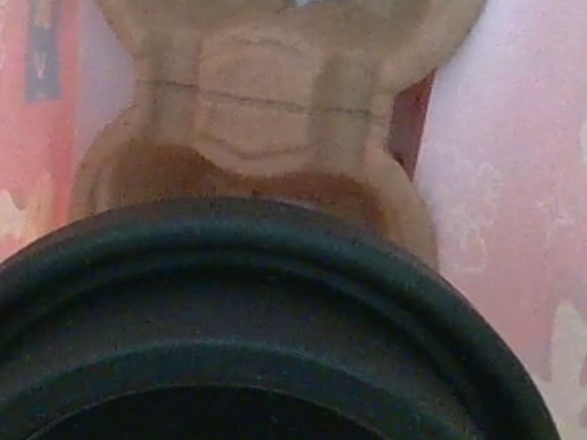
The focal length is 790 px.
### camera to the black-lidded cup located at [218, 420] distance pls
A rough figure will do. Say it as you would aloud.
seventy-six millimetres

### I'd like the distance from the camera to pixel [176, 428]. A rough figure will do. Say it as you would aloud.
seventy-six millimetres

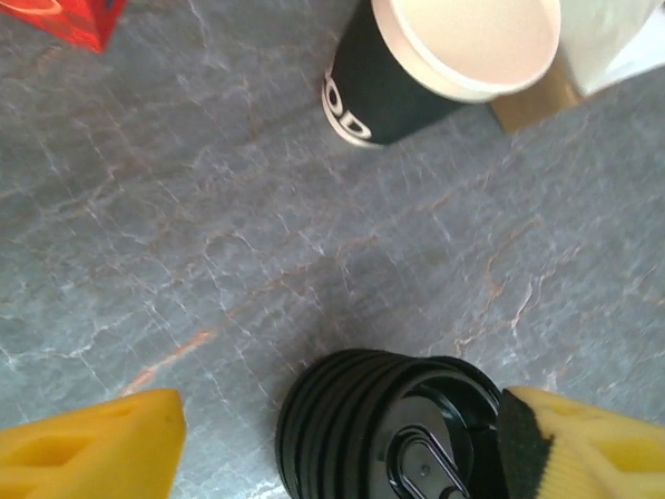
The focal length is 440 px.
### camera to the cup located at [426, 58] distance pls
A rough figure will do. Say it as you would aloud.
one hundred sixty-five millimetres

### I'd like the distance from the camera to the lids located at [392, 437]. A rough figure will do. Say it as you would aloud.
one hundred seventy-nine millimetres

